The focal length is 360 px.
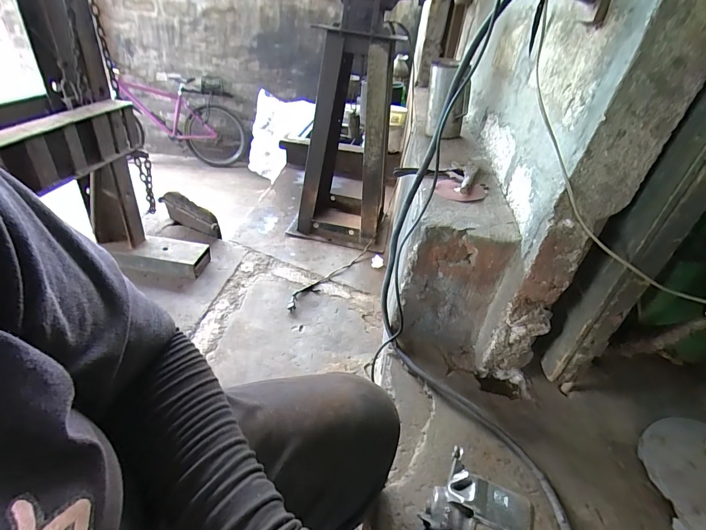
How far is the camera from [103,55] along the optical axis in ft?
3.190

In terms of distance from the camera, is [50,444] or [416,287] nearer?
[50,444]

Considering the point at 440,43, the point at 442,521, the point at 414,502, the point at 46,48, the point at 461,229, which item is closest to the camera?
the point at 442,521

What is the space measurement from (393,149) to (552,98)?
1719 millimetres

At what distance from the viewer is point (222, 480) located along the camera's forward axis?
0.816ft

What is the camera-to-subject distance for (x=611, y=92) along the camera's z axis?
0.459 m

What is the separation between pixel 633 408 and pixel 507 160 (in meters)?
0.576

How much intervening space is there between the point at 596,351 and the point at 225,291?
3.444 feet

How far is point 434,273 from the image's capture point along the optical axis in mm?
713

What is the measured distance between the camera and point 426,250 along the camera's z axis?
2.242 feet

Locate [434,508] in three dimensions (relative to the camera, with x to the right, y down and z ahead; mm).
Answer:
(108, 323, 481)

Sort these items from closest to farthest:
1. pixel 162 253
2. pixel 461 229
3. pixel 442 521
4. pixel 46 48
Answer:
pixel 442 521, pixel 461 229, pixel 46 48, pixel 162 253

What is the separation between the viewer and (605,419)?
0.704 metres

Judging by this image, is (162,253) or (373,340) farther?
(162,253)

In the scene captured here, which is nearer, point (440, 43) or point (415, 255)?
point (415, 255)

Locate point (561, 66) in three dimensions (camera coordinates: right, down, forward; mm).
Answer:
(354, -336, 615)

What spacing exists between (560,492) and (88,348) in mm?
680

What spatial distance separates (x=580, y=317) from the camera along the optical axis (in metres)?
0.628

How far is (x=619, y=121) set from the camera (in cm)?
47.5

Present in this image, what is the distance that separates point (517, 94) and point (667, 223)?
1.434 ft

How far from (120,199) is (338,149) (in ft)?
4.228

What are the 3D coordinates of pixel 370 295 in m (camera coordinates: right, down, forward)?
(0.061, 0.108, 1.265)

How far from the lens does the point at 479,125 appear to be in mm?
1102
